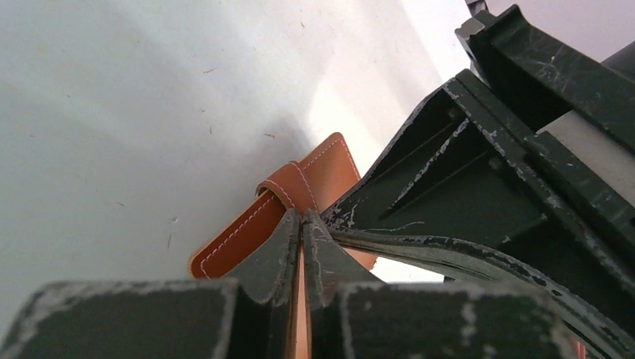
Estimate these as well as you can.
The camera is separated from point (394, 209) by 13.4cm.
The distance from the camera to point (273, 237) is 10.7cm.
The distance from the camera to point (585, 164) is 7.5cm.
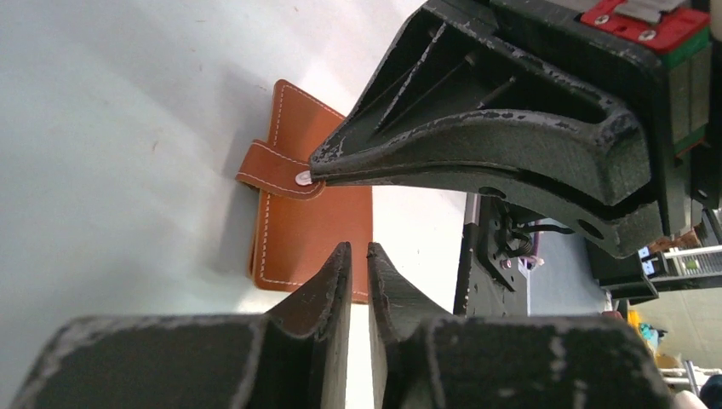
The camera is separated from point (493, 217) by 36.5cm.
The distance from the camera to point (214, 56) is 17.9cm.
The distance from the camera to point (406, 145) is 11.8cm.
